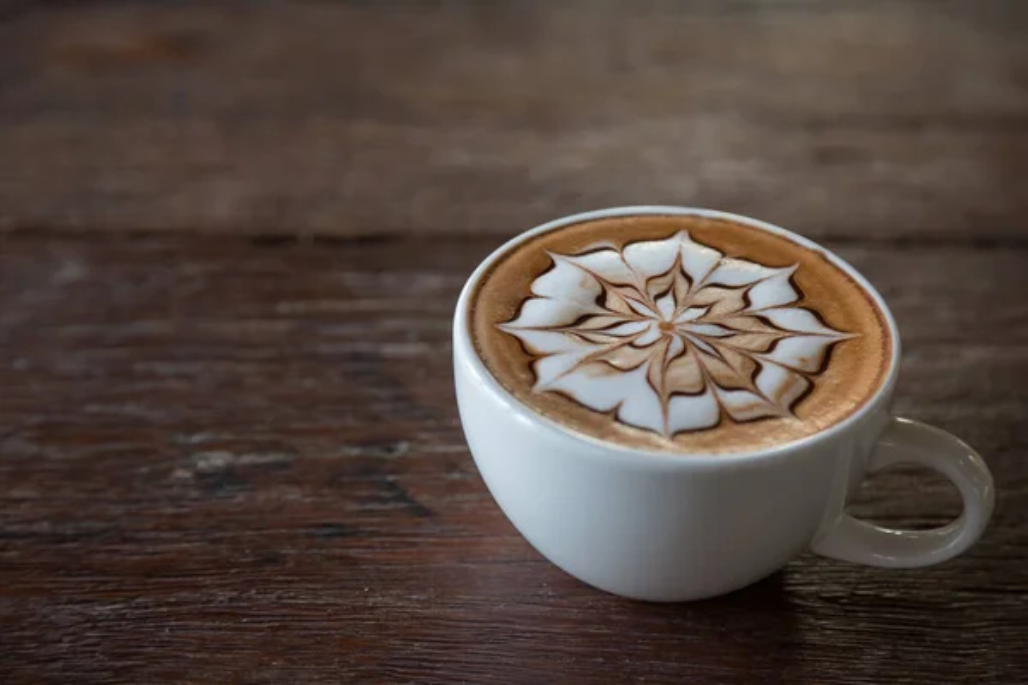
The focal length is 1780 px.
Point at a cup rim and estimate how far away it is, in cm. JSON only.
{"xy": [648, 452], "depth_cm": 36.3}
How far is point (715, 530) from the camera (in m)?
0.372
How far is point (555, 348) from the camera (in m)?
0.396
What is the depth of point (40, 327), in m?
0.512
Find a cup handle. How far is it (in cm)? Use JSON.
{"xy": [917, 542], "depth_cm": 40.6}
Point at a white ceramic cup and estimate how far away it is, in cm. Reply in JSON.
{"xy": [696, 490], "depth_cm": 36.4}
